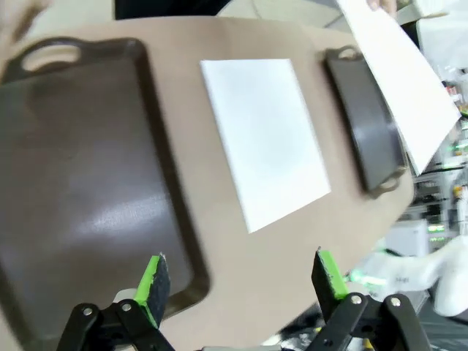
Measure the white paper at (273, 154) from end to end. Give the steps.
Physical span ≈ 29.7 cm
Endpoints: (245, 60), (290, 212)
Span in the image = √((290 - 245)² + (212 - 60)²) = 159 px
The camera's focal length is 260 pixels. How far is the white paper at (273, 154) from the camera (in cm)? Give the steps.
Depth = focal length × physical span / span in the image = 260 × 29.7 / 159 = 48.6 cm
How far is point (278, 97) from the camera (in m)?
0.488
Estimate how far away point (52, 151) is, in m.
0.275
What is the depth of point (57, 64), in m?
0.278
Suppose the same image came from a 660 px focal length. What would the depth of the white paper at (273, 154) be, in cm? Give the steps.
Depth = focal length × physical span / span in the image = 660 × 29.7 / 159 = 123.3 cm
